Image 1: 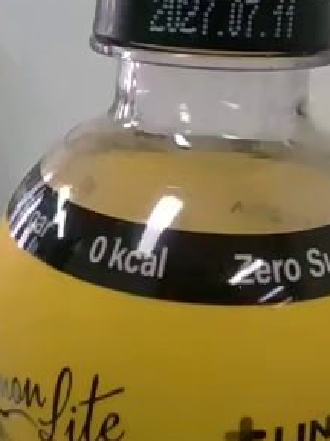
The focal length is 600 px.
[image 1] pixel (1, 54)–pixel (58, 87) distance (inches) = 4.4
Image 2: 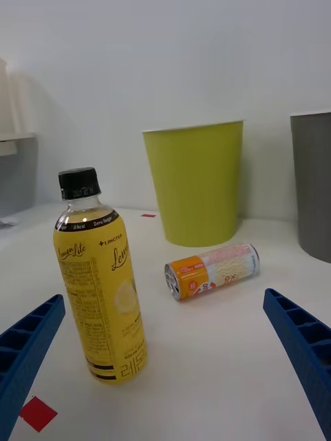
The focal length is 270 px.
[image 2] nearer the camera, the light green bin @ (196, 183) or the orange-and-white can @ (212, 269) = orange-and-white can
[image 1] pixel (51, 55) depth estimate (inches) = 27.1
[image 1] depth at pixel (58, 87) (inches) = 27.5
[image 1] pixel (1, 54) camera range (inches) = 29.5
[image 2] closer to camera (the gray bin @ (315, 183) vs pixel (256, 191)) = gray bin @ (315, 183)
